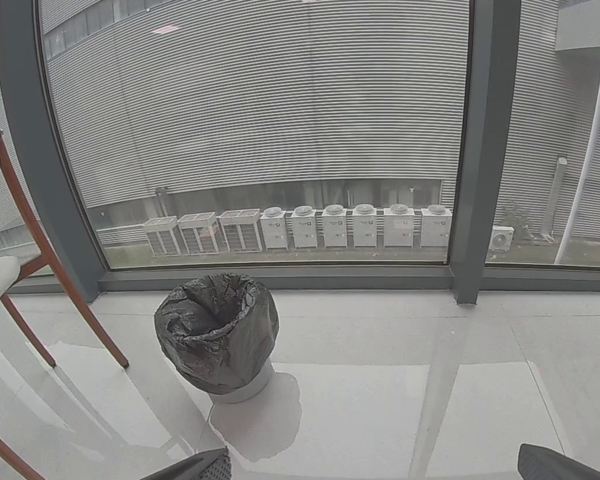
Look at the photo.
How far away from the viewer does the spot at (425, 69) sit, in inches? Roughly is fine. About 29 in
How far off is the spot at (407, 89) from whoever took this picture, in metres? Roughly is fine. About 0.77 m
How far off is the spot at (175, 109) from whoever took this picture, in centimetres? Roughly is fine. About 95 cm
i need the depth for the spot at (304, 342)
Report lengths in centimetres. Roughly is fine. About 81 cm
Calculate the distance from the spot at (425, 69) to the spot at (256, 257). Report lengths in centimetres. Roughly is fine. About 82 cm
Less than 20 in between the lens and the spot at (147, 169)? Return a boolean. False
